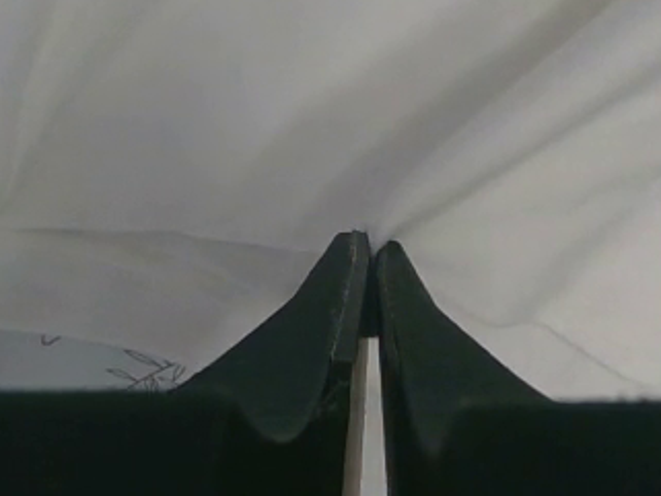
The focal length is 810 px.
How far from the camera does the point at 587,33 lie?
16.4 cm

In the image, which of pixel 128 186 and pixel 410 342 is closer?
pixel 410 342

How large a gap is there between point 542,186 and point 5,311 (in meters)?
0.126

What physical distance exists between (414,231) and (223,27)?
6.2 centimetres

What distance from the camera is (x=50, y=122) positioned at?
0.170 m

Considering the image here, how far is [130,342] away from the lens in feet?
0.650

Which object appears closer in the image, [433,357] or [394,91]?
[433,357]

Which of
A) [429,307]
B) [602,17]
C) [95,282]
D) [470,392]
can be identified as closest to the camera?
[470,392]

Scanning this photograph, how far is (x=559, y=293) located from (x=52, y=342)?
121mm

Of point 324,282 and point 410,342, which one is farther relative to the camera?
point 324,282

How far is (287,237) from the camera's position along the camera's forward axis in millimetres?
184

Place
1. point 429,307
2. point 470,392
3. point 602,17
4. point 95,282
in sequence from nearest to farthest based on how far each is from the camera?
point 470,392 < point 429,307 < point 602,17 < point 95,282

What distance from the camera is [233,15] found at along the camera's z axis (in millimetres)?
162

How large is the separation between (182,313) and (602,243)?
3.92 inches

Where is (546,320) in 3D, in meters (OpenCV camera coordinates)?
(0.052, 0.017, 0.194)

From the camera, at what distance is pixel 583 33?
16.4 cm

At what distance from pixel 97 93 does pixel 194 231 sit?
0.120ft

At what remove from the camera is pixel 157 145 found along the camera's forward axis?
173 millimetres

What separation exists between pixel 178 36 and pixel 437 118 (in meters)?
0.057

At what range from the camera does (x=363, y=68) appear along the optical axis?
16.7 cm

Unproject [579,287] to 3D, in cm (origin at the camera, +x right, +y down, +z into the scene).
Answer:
(5.9, 0.9, 19.1)

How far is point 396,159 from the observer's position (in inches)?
6.92

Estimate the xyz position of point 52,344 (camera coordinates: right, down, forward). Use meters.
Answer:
(-0.066, 0.022, 0.199)
